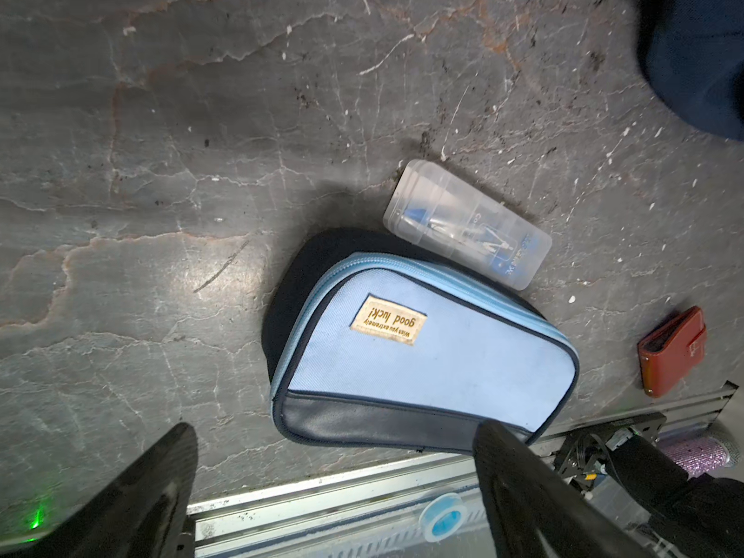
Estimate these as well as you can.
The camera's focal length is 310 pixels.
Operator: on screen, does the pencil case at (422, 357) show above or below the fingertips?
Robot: Above.
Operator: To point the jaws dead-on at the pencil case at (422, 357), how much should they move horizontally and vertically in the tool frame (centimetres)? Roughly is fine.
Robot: 5 cm to the right, 4 cm down.
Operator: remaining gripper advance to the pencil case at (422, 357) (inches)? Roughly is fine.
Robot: 3 in.
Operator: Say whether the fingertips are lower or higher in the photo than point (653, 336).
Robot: Lower.
